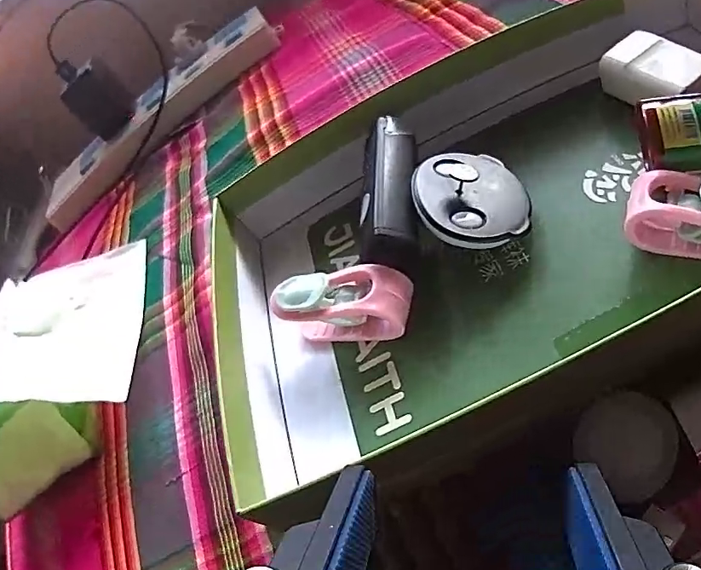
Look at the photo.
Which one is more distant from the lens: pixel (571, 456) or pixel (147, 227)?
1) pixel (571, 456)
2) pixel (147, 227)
2) pixel (147, 227)
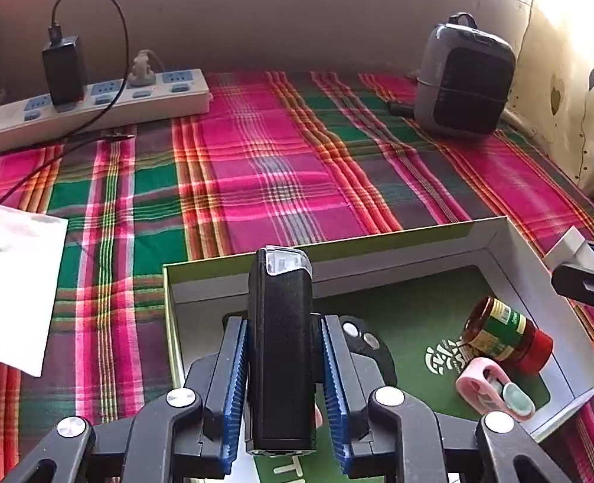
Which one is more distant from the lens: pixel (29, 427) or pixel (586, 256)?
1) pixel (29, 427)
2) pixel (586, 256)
2) pixel (586, 256)
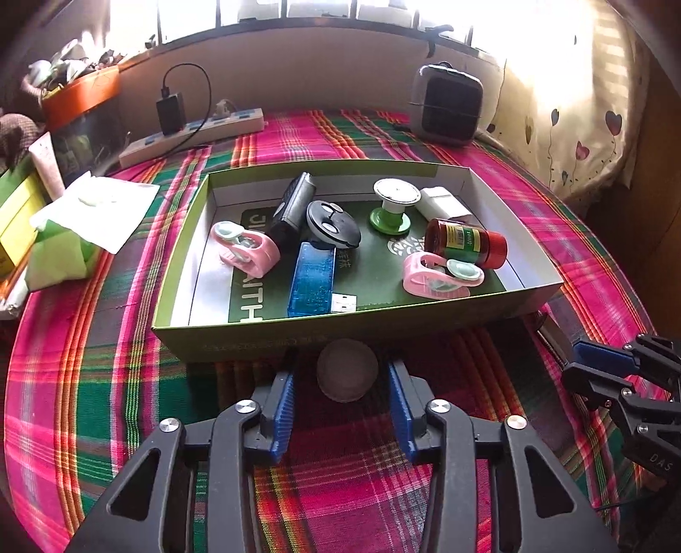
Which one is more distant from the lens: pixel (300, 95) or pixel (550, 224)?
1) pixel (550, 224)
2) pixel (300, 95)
2) pixel (300, 95)
